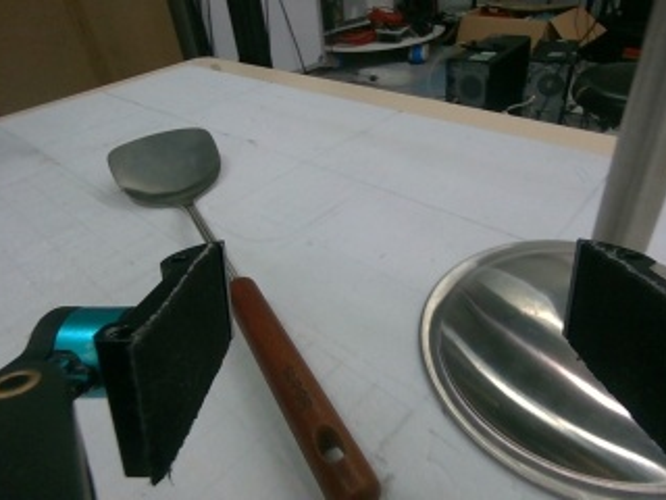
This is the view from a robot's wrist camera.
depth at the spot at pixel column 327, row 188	33.4 centimeters
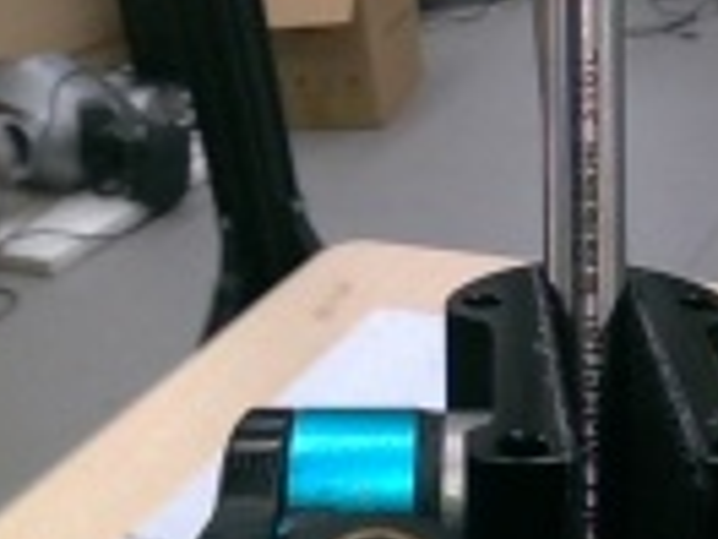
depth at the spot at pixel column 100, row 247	232.7 centimeters
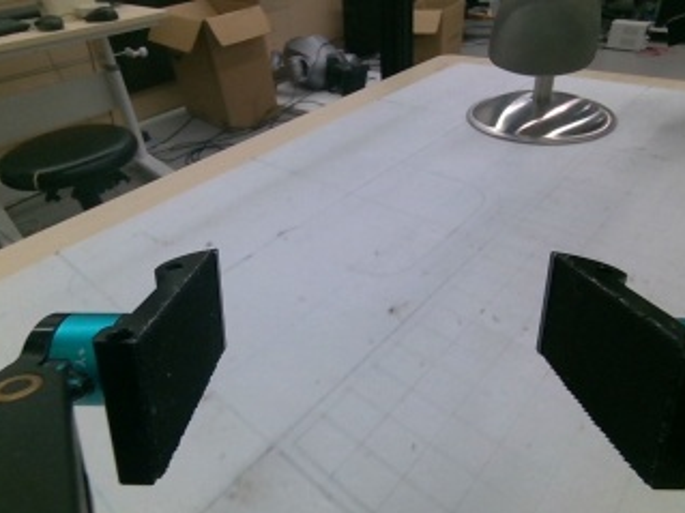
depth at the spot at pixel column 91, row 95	173.1 centimeters
